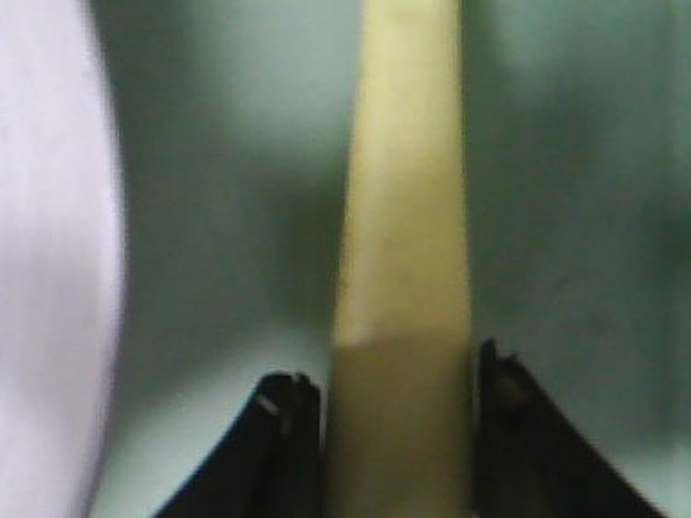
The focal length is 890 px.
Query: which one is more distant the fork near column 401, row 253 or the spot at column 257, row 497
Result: fork near column 401, row 253
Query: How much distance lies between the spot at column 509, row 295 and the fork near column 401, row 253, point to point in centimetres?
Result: 2.8
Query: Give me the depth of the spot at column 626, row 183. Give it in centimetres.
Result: 12.8
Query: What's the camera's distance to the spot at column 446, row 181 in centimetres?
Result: 11.2
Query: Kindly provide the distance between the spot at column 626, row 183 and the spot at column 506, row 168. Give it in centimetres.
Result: 1.8
